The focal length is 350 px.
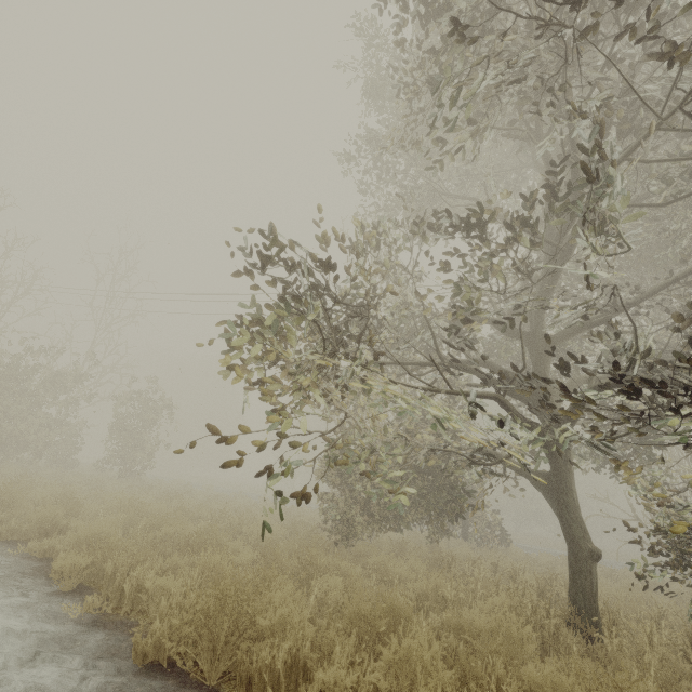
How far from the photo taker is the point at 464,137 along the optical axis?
5.09 meters

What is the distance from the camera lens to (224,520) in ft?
31.3

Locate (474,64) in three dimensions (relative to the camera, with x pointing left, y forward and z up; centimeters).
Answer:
(-117, 315, 256)

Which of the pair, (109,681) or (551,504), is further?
(551,504)

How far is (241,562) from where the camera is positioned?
6.22 meters

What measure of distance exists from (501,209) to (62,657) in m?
7.08

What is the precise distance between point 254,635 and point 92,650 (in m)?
1.68

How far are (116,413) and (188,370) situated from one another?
33.5 metres

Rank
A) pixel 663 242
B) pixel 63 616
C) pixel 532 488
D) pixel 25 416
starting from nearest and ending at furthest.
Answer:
pixel 63 616 → pixel 663 242 → pixel 25 416 → pixel 532 488

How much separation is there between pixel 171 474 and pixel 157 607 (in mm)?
34670

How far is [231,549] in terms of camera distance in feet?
21.9

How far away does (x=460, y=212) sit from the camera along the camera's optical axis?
12578 mm

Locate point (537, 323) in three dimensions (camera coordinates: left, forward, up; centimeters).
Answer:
(-409, 737, 47)

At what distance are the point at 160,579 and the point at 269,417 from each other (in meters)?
2.74

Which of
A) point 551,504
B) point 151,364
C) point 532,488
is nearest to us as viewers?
point 551,504

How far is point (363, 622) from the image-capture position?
385 cm

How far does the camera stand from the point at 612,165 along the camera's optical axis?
3.13m

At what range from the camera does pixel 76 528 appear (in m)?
6.56

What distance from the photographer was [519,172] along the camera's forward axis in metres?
10.3

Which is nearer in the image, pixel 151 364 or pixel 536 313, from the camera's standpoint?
pixel 536 313

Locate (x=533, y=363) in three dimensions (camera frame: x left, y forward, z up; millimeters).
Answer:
(-3929, 7246, -374)

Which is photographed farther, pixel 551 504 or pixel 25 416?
pixel 25 416
